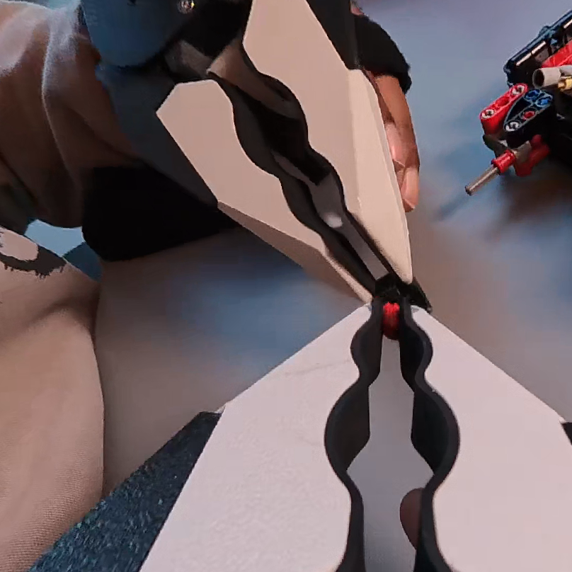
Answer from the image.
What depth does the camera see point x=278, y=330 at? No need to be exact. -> 27 cm
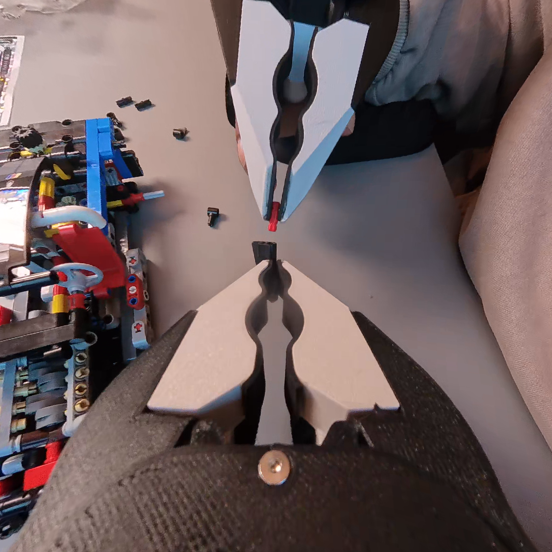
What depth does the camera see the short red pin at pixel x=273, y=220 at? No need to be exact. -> 14 cm
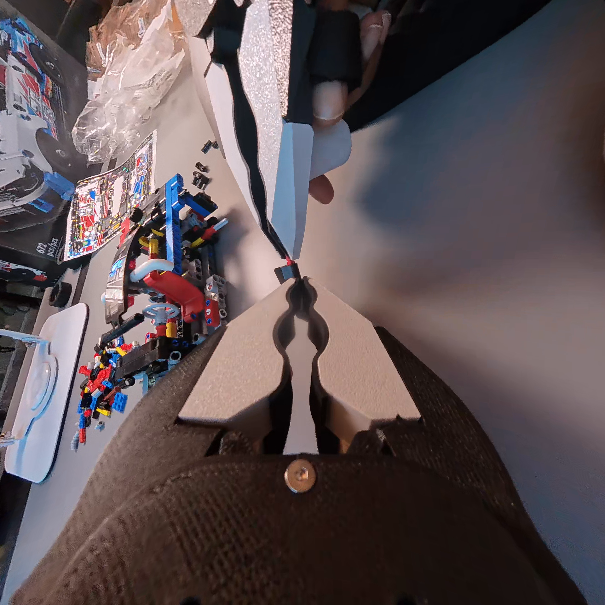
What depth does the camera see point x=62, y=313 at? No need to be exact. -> 40 cm
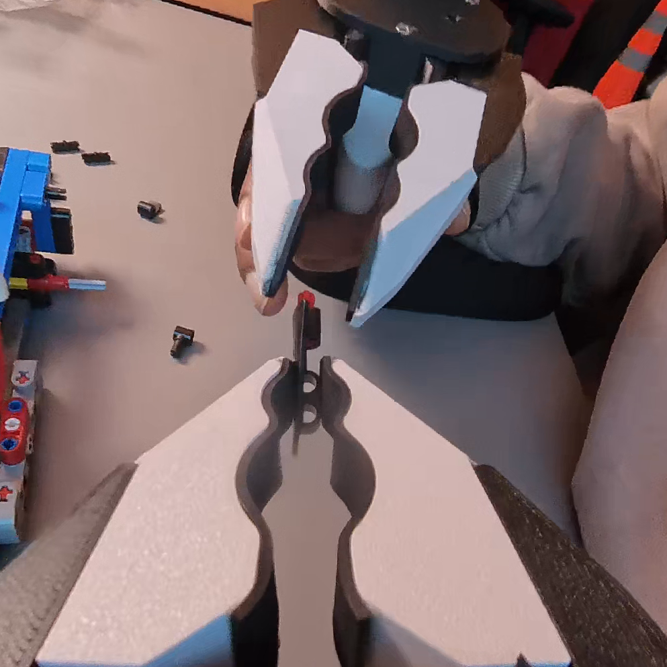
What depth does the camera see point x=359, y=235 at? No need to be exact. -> 24 cm
